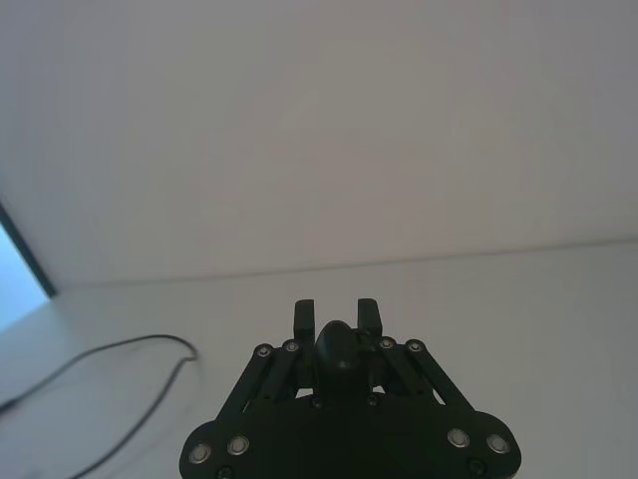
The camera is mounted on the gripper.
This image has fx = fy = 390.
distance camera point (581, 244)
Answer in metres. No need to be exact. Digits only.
0.56
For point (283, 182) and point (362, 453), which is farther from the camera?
point (283, 182)
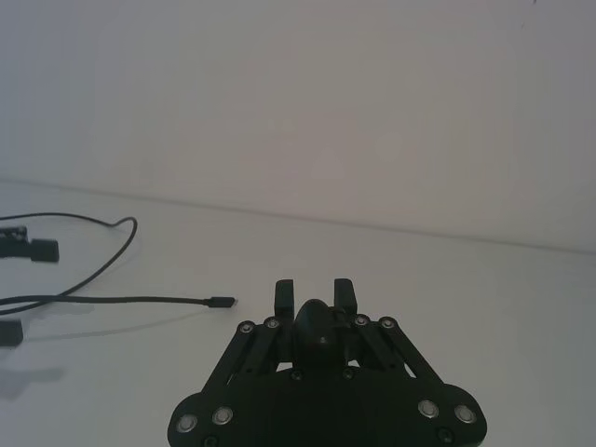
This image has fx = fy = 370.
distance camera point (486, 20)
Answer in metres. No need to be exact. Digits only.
0.46
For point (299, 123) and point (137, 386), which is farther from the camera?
point (299, 123)
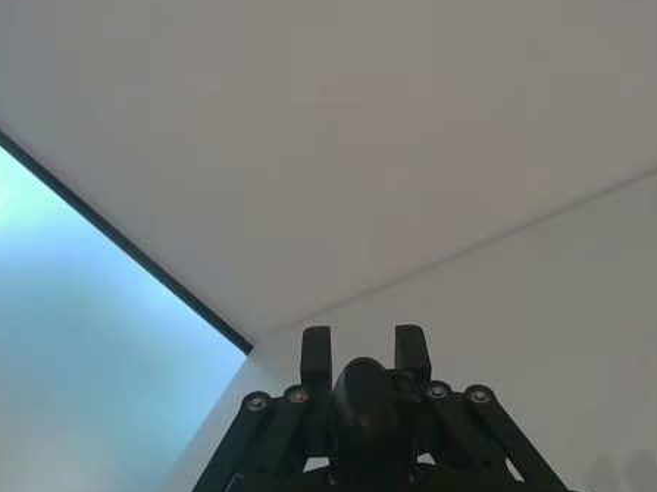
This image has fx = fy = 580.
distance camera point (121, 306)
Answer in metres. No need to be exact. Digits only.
1.18
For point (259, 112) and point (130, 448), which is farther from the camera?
point (130, 448)
